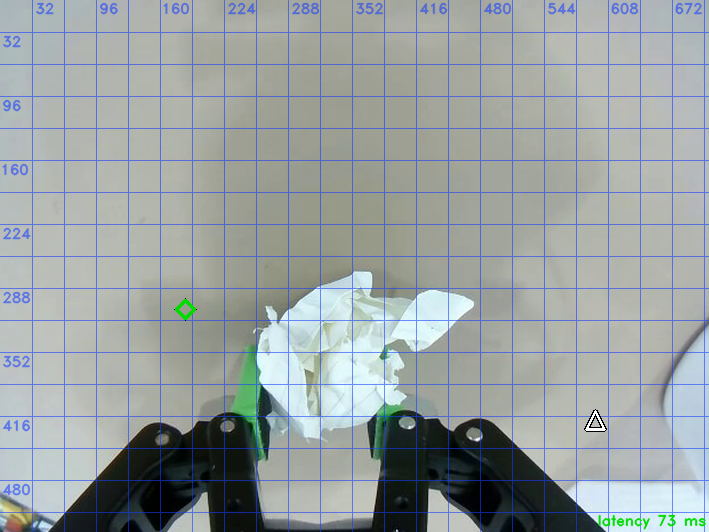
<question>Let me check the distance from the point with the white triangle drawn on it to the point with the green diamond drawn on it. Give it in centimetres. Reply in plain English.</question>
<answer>From the point with the white triangle drawn on it to the point with the green diamond drawn on it it is 21.2 centimeters.</answer>
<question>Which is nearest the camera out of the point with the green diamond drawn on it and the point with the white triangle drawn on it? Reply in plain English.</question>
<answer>Comparing how far the point with the green diamond drawn on it and the point with the white triangle drawn on it are from the camera, the nearer is the point with the green diamond drawn on it.</answer>
